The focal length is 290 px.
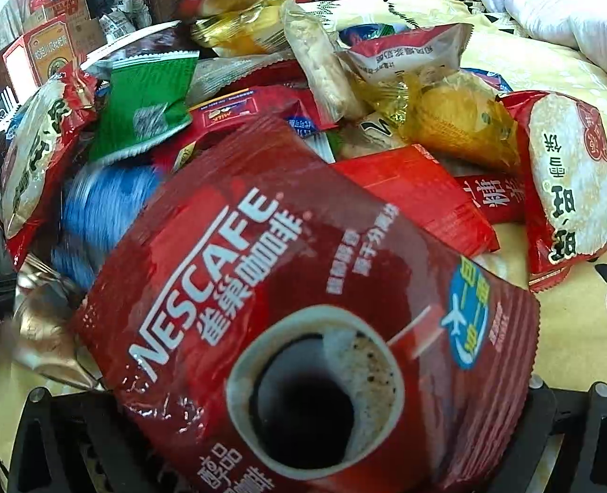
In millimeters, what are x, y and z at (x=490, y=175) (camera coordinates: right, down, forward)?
(102, -39, 132)

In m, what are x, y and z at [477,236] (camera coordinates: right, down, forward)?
(0.068, -0.004, 0.099)

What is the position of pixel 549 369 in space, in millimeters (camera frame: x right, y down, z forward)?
(90, 47, 71)

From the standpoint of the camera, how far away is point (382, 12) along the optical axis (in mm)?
551

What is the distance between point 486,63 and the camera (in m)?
0.269

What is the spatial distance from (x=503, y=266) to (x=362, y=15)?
0.703 metres

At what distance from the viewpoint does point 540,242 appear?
0.094 m

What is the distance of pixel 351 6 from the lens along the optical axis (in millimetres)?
654

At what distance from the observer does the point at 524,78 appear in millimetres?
237

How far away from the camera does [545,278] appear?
0.094 m

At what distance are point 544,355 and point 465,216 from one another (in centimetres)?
6.5

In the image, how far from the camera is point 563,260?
90 millimetres

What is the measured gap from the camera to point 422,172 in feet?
0.352

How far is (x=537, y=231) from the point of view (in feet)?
0.314
